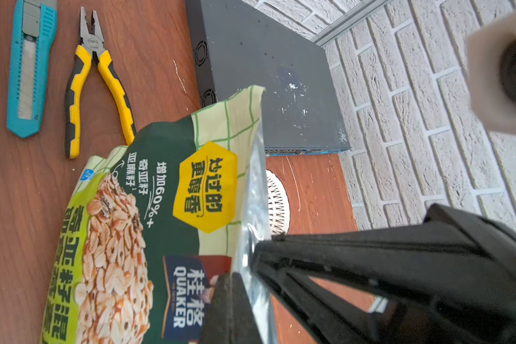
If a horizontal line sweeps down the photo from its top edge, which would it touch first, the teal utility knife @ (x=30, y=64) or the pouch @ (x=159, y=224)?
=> the teal utility knife
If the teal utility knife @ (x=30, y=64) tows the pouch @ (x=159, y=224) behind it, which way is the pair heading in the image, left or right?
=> left
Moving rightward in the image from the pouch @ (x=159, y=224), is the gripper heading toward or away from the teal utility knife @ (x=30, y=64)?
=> away from
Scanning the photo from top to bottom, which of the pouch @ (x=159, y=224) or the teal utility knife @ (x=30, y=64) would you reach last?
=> the pouch
